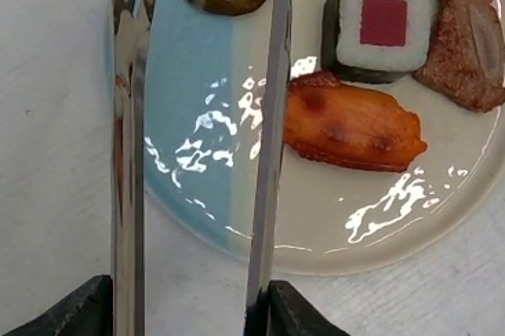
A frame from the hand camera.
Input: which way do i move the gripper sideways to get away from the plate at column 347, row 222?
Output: left
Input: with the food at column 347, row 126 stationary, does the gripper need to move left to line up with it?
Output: no
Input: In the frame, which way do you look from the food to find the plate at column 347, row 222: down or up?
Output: down
